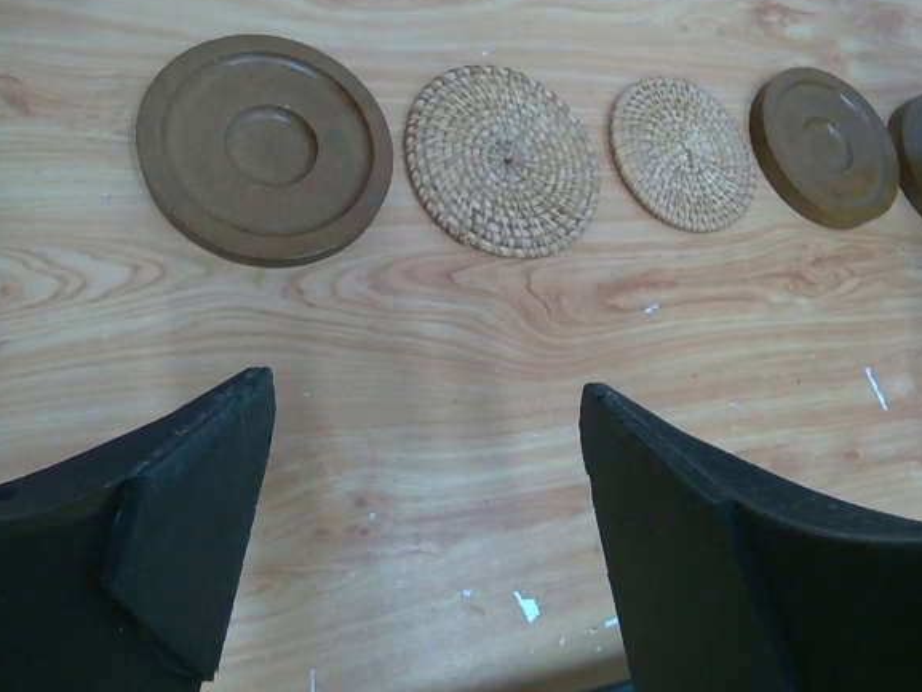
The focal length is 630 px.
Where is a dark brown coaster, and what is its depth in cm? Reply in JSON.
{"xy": [264, 141], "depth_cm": 27.7}
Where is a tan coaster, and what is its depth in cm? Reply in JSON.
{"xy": [499, 155], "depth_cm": 31.4}
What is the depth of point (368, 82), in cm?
30.8
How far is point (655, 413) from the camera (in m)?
0.309
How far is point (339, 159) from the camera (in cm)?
28.3
